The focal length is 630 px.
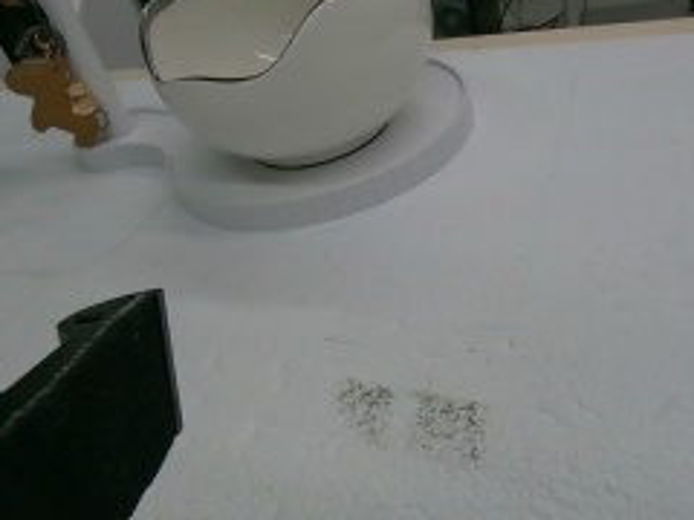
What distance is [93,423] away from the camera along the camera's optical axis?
0.08 metres

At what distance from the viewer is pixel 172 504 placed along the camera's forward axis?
189mm

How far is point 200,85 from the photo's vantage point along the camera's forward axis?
26.5 cm

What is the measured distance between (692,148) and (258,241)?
19.7cm

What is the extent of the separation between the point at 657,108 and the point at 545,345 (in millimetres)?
168

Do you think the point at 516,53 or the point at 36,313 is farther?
the point at 516,53

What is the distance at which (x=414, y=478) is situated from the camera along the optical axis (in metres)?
0.17

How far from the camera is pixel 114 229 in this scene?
0.34 metres

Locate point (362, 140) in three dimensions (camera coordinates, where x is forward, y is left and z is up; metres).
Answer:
(0.302, -0.008, 0.057)

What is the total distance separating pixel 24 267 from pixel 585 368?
278 mm

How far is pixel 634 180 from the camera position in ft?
0.84

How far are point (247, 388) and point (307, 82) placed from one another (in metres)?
0.12

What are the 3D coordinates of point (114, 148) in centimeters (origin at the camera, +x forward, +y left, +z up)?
(39.8, 14.0, 6.7)

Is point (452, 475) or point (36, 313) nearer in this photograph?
point (452, 475)

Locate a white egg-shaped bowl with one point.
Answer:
(284, 41)

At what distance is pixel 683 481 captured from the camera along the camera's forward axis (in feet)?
0.49

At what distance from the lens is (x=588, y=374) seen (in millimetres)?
184

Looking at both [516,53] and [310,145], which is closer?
[310,145]
